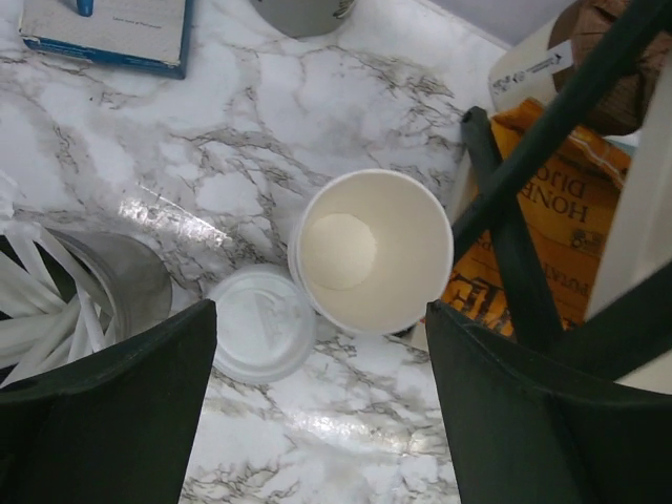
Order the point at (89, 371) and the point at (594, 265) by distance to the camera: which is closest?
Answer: point at (89, 371)
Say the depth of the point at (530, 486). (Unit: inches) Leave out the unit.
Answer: 2.8
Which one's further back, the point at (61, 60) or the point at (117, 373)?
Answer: point at (61, 60)
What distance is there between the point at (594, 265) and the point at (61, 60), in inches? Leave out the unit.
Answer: 20.2
